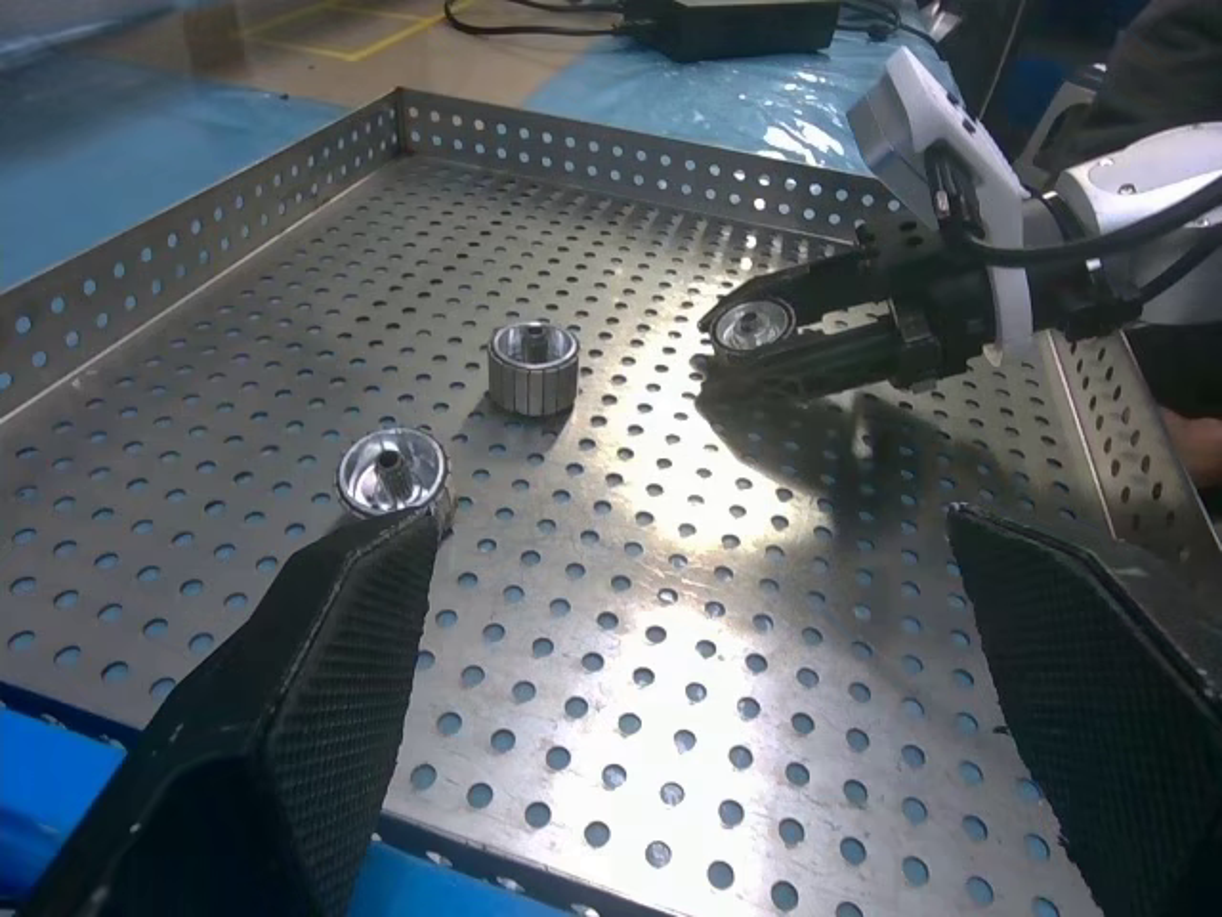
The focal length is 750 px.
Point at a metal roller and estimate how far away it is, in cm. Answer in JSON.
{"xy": [531, 354], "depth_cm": 28.6}
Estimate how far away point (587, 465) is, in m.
0.273
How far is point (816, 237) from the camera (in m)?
0.435
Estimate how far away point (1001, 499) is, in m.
0.276
